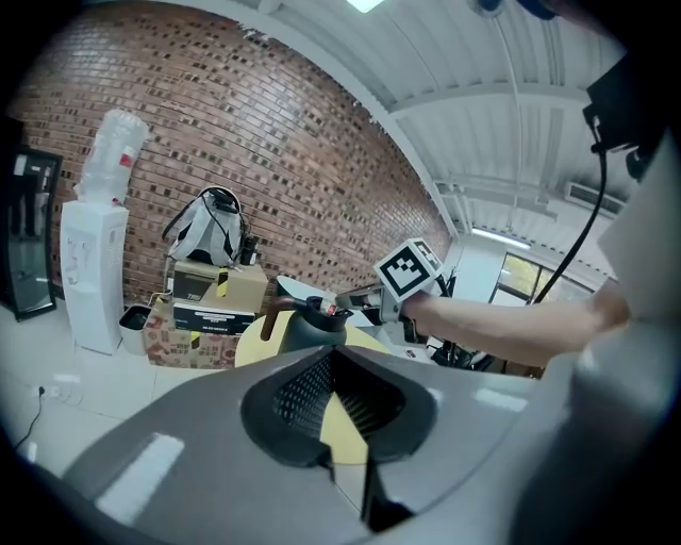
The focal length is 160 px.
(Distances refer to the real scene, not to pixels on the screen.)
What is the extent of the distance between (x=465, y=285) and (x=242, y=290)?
4259 mm

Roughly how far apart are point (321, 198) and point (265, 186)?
1.543 ft

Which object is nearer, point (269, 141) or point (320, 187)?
point (269, 141)

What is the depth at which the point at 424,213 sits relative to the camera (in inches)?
91.39

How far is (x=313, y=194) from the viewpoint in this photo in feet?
4.04

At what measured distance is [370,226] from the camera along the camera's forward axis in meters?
1.74

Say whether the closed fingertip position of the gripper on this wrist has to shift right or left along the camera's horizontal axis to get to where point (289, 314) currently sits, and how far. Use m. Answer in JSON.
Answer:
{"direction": "left", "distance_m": 0.216}

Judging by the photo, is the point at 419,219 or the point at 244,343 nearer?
the point at 244,343

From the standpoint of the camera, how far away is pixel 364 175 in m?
1.45

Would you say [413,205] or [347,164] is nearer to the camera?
[347,164]

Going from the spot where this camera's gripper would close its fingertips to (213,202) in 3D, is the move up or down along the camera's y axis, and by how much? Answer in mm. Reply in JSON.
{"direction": "up", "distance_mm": 359}

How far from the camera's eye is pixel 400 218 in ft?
6.60

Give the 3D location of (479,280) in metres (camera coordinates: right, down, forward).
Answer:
(3.236, 0.218, 3.048)

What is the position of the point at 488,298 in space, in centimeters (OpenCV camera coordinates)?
(339.2, 62.7, 286.5)

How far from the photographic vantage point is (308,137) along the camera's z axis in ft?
3.37

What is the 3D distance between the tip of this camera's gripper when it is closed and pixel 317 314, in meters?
0.20

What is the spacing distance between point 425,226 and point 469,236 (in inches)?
76.43

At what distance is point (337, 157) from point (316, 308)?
140.0 cm

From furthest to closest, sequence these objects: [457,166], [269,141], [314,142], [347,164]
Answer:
[457,166] > [347,164] > [314,142] > [269,141]

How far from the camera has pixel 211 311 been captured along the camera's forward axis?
726 millimetres

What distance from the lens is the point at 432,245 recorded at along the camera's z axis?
113.60 inches

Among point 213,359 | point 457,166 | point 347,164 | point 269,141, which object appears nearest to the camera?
point 213,359

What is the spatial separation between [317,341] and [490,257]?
175.57 inches

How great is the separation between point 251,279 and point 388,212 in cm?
165.5

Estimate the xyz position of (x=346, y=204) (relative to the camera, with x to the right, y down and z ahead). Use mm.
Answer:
(60, -628, 1454)

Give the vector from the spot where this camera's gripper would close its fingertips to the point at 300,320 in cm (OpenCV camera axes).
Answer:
(-8.7, 4.7, 19.9)

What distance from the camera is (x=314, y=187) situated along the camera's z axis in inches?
47.90
